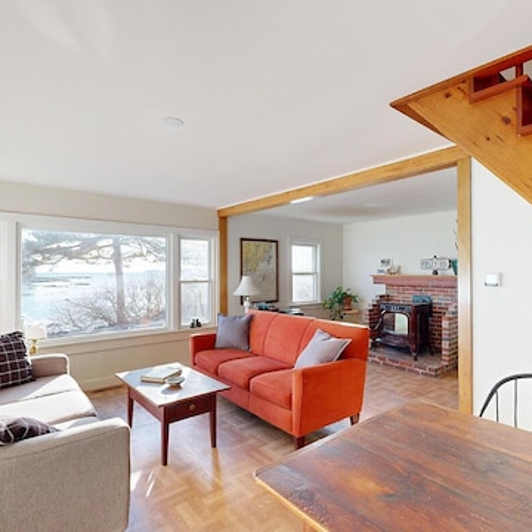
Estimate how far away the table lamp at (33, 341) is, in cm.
327.3
